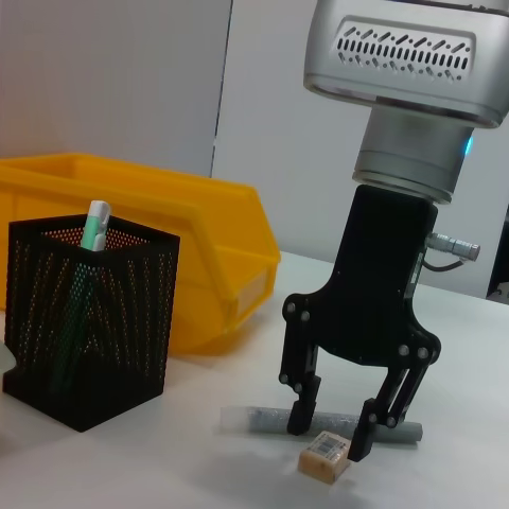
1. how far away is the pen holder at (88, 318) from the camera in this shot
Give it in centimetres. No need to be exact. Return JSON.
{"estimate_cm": 36}
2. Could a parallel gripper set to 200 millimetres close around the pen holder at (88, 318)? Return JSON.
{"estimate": true}
